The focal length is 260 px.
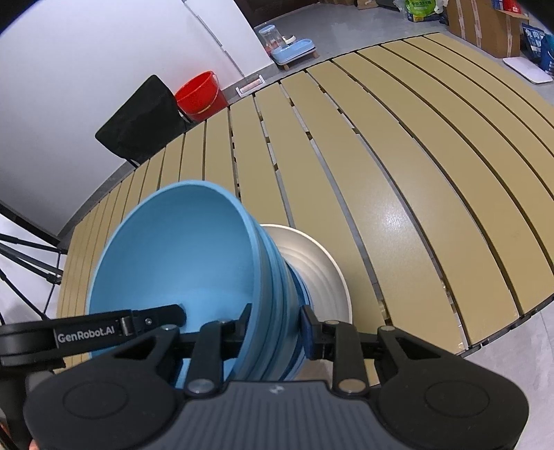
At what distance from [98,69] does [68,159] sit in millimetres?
865

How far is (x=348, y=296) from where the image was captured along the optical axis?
0.610 ft

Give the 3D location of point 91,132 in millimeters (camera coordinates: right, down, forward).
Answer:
(-1440, -915, 1439)

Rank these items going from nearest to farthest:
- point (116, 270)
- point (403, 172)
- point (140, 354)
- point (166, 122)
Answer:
point (140, 354) < point (116, 270) < point (403, 172) < point (166, 122)

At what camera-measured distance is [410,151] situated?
9.54 inches

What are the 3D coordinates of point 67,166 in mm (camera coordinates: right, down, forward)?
(-1827, -732, 1583)

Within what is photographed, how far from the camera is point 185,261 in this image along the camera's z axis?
17.4 centimetres

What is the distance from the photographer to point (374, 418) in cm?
4.3

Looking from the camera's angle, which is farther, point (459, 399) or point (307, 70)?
point (307, 70)

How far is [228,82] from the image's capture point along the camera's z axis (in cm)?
147.0

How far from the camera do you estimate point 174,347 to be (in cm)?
8.0

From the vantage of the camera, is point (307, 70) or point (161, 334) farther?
point (307, 70)

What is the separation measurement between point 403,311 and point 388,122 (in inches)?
9.02

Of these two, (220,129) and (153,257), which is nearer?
(153,257)

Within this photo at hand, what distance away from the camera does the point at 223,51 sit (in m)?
1.26

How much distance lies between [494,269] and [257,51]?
177.9cm

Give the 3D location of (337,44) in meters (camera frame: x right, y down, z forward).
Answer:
(0.440, -1.541, 1.420)

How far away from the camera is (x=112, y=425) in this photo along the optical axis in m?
0.04

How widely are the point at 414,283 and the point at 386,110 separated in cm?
23.3

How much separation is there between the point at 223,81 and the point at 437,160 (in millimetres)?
1711

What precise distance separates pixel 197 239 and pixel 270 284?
3.35 inches

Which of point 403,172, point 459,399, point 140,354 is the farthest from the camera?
point 403,172

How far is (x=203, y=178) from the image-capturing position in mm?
386
